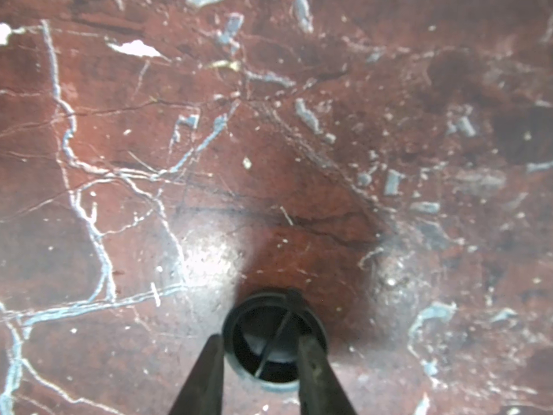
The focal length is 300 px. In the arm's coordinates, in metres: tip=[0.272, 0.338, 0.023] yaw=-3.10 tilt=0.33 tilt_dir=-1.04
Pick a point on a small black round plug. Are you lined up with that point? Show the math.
Small black round plug: at (273, 337)
Where the gripper would land: (265, 331)
Offset right in the picture ≈ 0.004 m
Offset up in the picture ≈ -0.001 m
Picture right, in the arm's axes = (cos(yaw), sin(yaw)) = (cos(-3.10), sin(-3.10)) = (-0.999, -0.042)
Picture up, in the arm's axes = (-sin(yaw), cos(yaw)) = (0.042, -0.999)
Move = offset right × picture right + offset up × picture up = 0.004 × (-0.999, -0.042) + (-0.001) × (0.042, -0.999) = (-0.004, 0.001) m
Target = tip + move = (0.272, 0.338) + (-0.004, 0.001) = (0.268, 0.339) m
Distance to move = √((-0.004)² + 0.001²) = 0.004 m
Lined up (within 0.02 m)? 0.004 < 0.02, so yes
